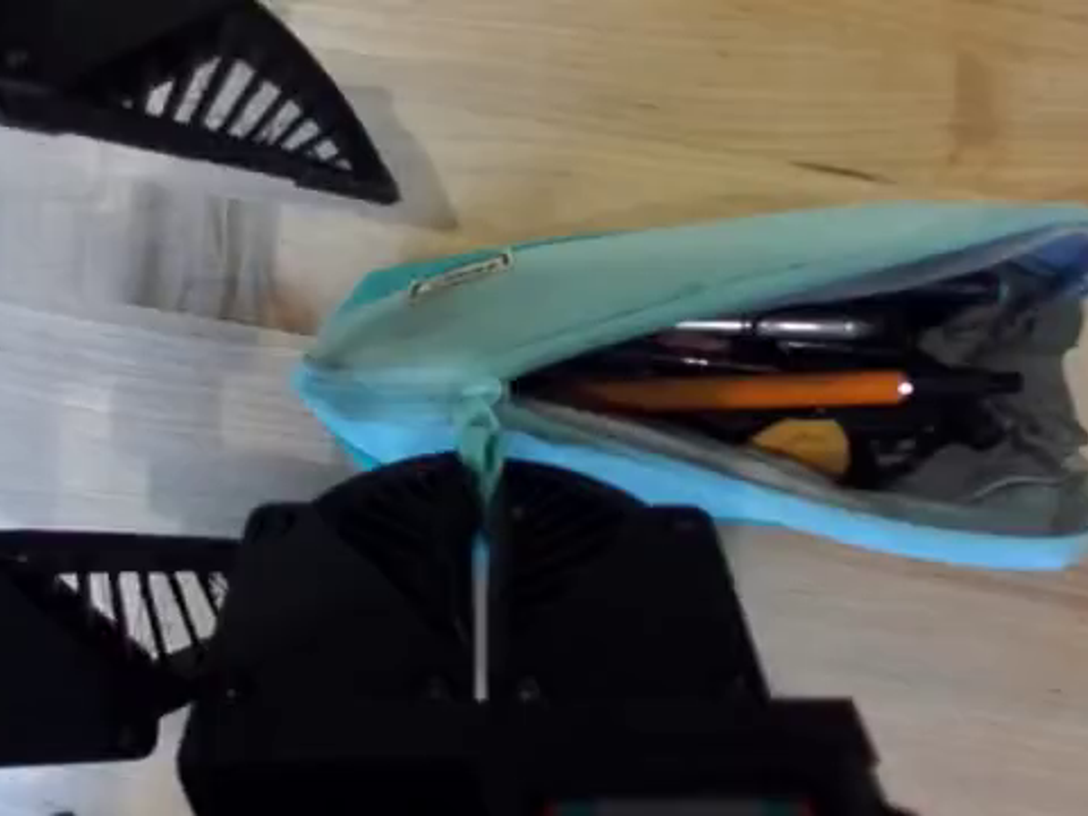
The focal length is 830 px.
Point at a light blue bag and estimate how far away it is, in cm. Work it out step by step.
Position in the image: (454, 325)
Edge pixels: (321, 337), (1067, 389)
Apparent size = √((1067 − 321)² + (389 − 337)²) = 748 px
Physical size ≈ 22.0 cm
Depth = focal length × physical size / apparent size = 830 × 22.0 / 748 = 24.4 cm
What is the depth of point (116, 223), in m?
0.31
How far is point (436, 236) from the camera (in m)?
0.30
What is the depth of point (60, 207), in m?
0.32
